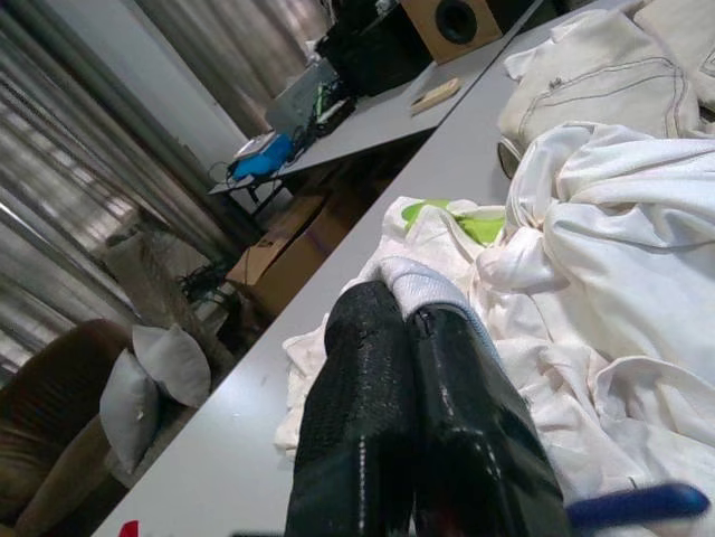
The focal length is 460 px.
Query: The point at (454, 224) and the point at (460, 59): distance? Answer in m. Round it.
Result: It's about 0.72 metres.
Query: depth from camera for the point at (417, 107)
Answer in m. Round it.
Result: It's 1.01 metres away.
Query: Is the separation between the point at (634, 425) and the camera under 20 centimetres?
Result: No.
